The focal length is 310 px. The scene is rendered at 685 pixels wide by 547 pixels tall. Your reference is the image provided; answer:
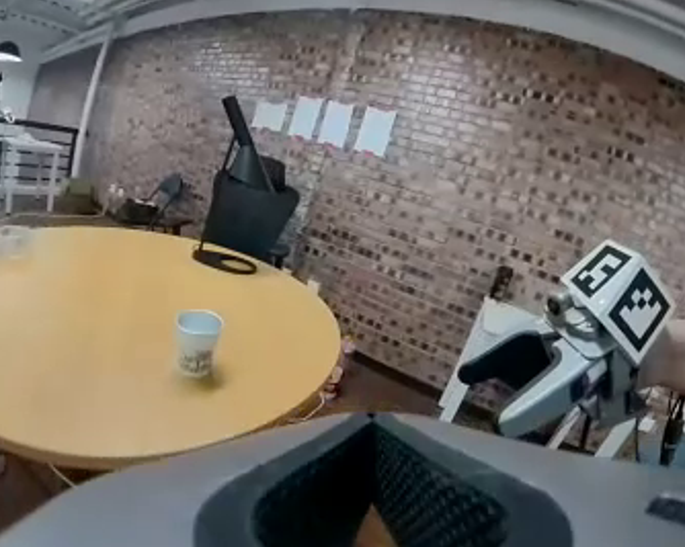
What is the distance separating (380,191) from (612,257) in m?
1.728

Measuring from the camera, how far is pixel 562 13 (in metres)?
1.215

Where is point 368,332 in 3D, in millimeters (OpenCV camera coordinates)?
(167, 393, 2012)

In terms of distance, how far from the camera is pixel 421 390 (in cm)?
188.2

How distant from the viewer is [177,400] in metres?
0.403

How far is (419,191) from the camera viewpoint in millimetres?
1758

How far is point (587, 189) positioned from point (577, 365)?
66.41 inches

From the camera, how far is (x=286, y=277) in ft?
3.407

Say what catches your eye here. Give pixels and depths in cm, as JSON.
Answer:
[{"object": "cup", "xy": [195, 345], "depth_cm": 44.5}]

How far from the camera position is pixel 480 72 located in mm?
1502

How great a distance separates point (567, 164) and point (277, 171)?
1.579 meters

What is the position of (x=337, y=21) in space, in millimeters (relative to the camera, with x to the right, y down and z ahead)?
(-66, -1781, 1835)

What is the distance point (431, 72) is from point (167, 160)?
7.988 ft

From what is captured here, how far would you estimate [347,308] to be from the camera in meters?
2.053

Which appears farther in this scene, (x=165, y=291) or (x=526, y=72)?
(x=526, y=72)

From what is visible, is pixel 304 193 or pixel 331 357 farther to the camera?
pixel 304 193

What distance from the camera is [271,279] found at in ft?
3.237

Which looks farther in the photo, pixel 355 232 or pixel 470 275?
pixel 355 232
